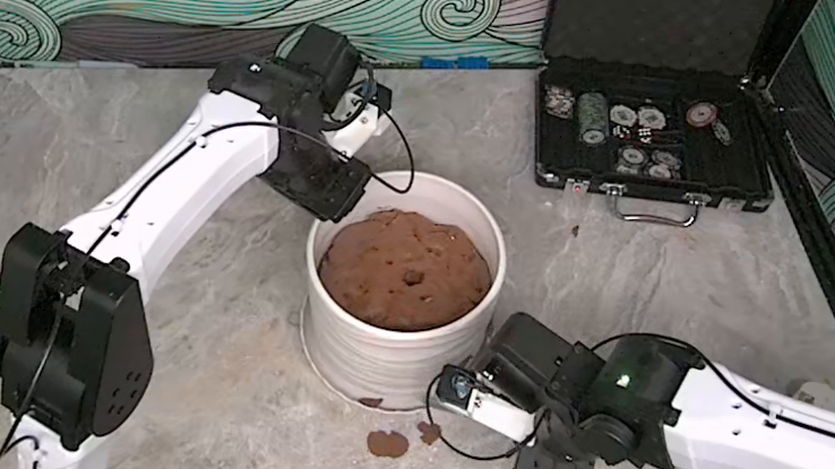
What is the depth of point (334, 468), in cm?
86.0
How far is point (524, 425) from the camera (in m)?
0.72
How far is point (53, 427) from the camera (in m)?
0.56
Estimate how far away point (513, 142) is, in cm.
115.0
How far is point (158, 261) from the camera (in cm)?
55.1
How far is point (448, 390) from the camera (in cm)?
72.3
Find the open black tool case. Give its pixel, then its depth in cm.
(647, 101), 118.5 cm
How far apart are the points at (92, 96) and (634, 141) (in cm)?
77.1
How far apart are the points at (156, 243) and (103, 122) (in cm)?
66.9
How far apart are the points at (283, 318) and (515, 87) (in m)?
0.50
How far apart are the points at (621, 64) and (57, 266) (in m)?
0.89
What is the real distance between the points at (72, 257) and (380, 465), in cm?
47.9
